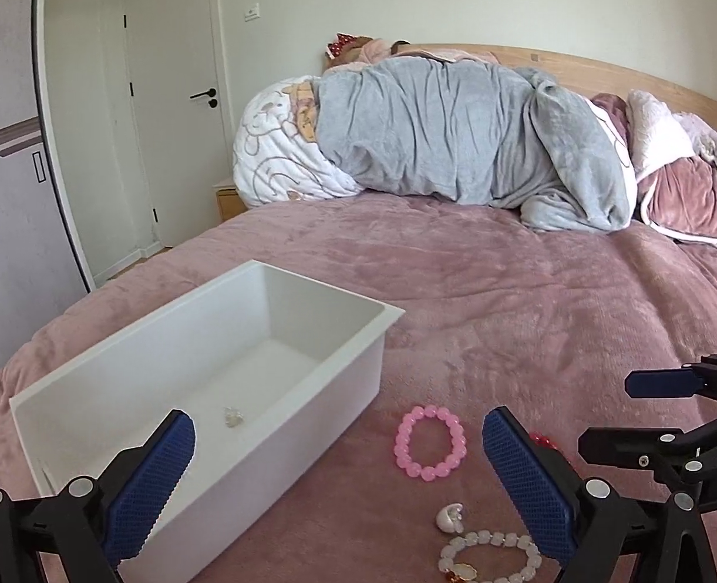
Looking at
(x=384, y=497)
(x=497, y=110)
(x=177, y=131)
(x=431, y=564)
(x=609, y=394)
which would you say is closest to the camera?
(x=431, y=564)

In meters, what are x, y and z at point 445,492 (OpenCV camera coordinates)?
(0.068, 0.151, 0.238)

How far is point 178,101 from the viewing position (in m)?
1.743

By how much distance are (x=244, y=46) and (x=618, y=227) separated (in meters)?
1.787

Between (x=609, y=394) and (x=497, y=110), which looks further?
(x=497, y=110)

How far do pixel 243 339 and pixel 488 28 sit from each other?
146.9 cm

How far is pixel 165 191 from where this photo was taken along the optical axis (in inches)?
83.39

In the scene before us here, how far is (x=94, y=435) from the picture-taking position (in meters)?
0.237

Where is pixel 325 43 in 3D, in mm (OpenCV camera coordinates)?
(-131, -1124, 1346)

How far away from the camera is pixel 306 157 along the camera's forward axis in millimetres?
882

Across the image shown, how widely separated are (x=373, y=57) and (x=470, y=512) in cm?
145.4

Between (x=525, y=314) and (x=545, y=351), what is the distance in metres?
0.082

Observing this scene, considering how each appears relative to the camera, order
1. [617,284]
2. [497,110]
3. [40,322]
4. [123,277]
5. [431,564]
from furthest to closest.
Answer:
1. [40,322]
2. [497,110]
3. [123,277]
4. [617,284]
5. [431,564]

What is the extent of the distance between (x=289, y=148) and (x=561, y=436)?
865 millimetres

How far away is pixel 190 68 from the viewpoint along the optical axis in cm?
160.8

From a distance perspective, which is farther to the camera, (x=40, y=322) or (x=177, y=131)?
(x=177, y=131)

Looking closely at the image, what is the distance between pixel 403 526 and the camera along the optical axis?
21.4 centimetres

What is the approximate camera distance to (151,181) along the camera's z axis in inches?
83.42

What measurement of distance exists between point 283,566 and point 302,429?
0.329 ft

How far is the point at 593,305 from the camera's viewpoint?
0.428m

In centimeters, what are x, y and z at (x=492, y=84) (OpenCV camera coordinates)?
(36.5, -55.5, 80.5)

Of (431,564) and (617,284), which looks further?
(617,284)

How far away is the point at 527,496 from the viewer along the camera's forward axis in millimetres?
76
